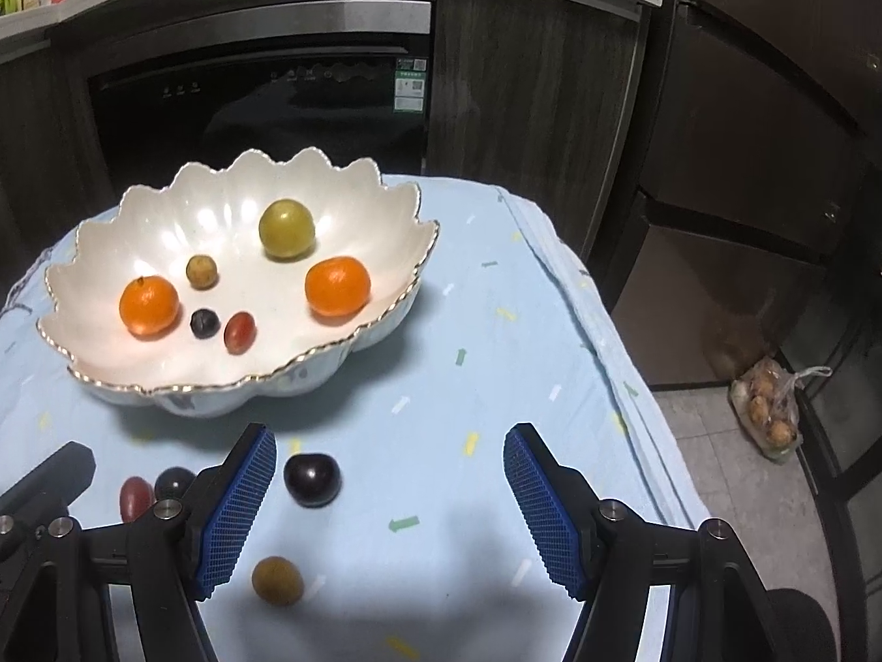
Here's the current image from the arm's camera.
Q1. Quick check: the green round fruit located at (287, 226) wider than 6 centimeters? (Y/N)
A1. N

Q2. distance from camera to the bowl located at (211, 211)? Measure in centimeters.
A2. 34.0 centimeters, roughly.

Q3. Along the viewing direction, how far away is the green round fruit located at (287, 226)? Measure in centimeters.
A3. The green round fruit located at (287, 226) sits about 30.0 centimeters away.

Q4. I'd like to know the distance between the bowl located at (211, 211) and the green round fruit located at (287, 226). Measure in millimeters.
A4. 100 millimeters

